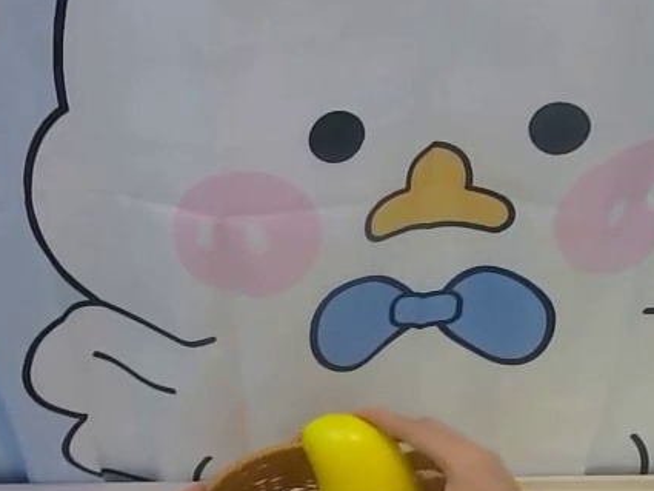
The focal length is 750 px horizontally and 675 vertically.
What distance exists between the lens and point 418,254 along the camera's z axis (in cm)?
63.6

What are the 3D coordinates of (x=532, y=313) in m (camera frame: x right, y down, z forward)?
(0.171, 0.064, 0.634)

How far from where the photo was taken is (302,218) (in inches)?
22.99

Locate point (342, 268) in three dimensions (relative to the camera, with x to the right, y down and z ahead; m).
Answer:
(0.012, 0.021, 0.611)

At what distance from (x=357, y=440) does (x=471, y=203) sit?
239 mm

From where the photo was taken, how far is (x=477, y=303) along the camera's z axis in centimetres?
66.1

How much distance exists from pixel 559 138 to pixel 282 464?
35.8 cm

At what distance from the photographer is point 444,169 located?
61.1 centimetres

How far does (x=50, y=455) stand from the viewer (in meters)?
0.706

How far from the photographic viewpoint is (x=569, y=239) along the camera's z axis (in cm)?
60.7

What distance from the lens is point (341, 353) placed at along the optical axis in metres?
0.653

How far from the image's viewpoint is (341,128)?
0.554 metres

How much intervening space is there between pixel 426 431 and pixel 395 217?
0.210 m

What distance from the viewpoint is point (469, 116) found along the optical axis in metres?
0.589

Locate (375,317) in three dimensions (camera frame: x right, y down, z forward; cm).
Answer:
(4.2, 7.0, 65.2)
